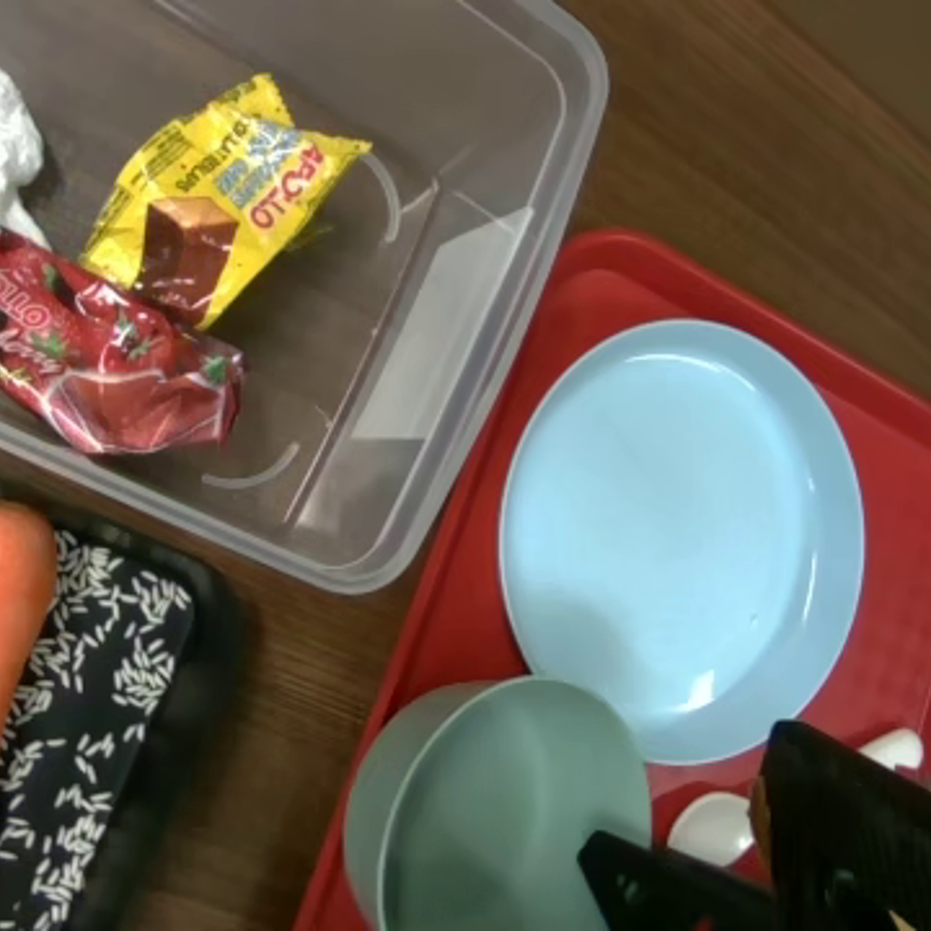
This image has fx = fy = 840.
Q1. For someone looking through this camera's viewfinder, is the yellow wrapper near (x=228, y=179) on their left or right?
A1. left

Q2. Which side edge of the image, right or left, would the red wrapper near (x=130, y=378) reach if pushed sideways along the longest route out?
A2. right

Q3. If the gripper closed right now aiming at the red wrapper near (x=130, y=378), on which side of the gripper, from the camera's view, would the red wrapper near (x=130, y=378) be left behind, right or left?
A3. left

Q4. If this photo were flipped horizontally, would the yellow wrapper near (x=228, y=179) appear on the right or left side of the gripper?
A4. right

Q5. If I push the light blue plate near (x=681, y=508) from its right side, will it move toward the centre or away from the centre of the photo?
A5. toward the centre

